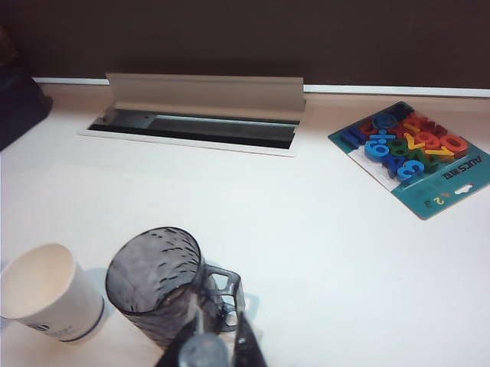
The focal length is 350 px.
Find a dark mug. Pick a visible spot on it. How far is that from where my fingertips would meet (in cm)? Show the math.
Where the fingertips would meet: pixel (216, 317), depth ≈ 9.6 cm
Dark mug: pixel (161, 283), depth ≈ 34.2 cm
Forward = object depth − fingertip depth = 34.2 − 9.6 = 24.6 cm
Right of the fingertips ≈ -7.8 cm
Down from the fingertips ≈ 6.2 cm
Total distance = √(forward² + right² + down²) = √(24.6² + (-7.8)² + 6.2²) = 26.5 cm
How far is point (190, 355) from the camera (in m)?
0.080
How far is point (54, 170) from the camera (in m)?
0.553
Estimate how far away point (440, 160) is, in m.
0.419
